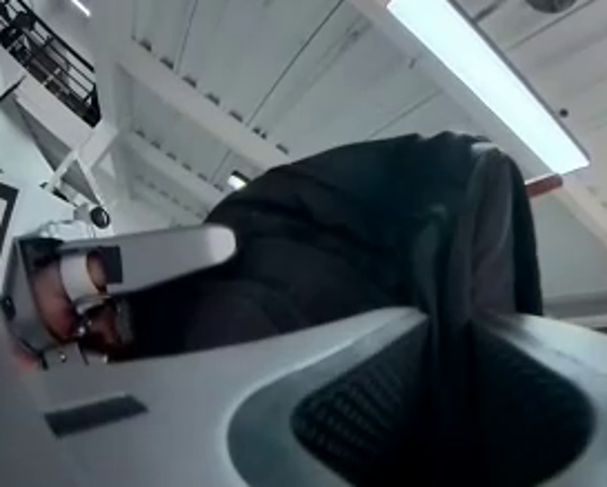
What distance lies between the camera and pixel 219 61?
2420mm

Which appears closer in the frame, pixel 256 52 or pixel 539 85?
pixel 539 85

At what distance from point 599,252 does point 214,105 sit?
12.595ft

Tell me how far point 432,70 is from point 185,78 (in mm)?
2343

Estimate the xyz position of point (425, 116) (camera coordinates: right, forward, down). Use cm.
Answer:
(73.7, 193.1, -79.1)

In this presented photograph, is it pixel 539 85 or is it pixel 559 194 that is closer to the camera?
pixel 539 85

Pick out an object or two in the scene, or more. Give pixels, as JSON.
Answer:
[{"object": "backpack", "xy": [341, 236]}, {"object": "strap", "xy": [408, 461]}]

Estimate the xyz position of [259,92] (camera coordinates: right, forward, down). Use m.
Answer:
(-0.399, 2.532, -1.113)

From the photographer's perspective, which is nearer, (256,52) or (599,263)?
(256,52)

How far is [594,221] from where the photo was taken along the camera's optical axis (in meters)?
1.76

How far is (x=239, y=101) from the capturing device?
277.7 centimetres

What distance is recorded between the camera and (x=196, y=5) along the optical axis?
2.00 m

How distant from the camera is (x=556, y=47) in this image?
1.03 meters

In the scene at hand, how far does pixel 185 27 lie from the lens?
7.394 feet

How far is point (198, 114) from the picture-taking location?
9.814 feet

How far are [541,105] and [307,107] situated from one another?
68.86 inches

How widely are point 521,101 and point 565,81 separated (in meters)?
0.48

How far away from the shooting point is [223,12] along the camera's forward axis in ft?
6.34
